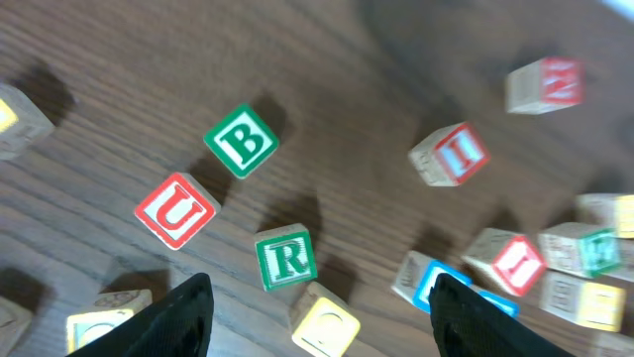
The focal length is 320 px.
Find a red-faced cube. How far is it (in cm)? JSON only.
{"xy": [179, 208], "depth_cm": 16.6}
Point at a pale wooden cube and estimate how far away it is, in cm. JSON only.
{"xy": [115, 306], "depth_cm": 16.4}
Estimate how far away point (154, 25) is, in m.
0.192
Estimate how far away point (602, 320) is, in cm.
21.8
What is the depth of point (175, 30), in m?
0.194
